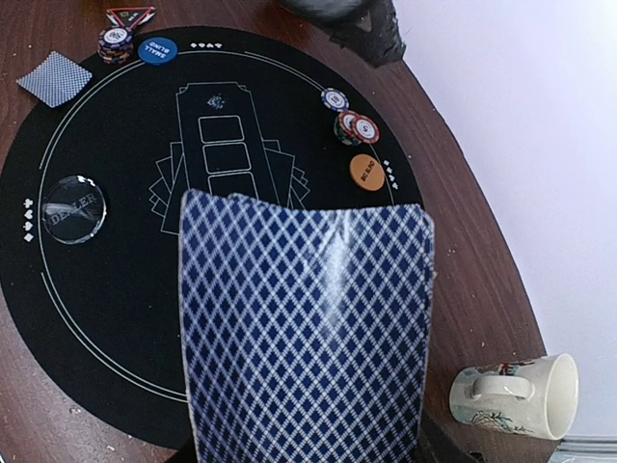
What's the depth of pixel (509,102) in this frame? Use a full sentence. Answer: Pixel (509,102) lies at roughly 41.7 cm from the camera.
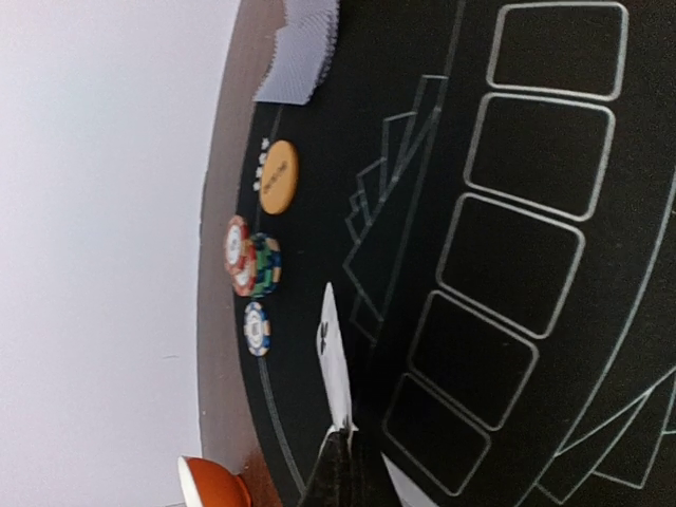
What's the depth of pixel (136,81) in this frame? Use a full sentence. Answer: Pixel (136,81) lies at roughly 33.9 cm from the camera.
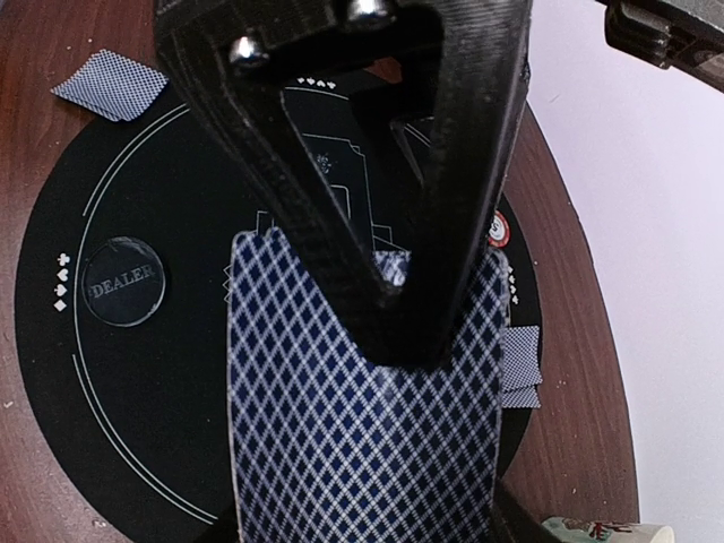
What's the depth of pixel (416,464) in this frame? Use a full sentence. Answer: Pixel (416,464) lies at roughly 6.6 cm from the camera.
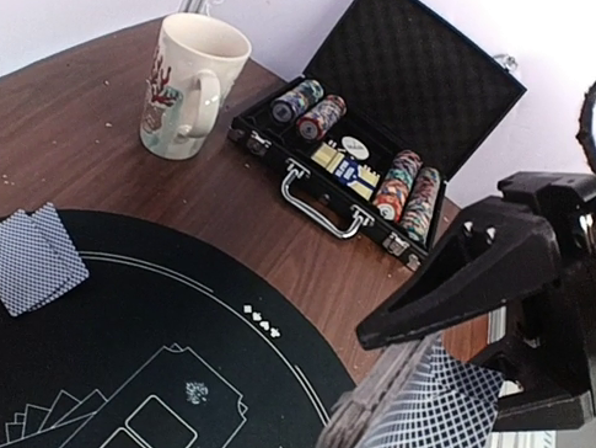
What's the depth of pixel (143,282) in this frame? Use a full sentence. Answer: Pixel (143,282) lies at roughly 33.3 cm from the camera.
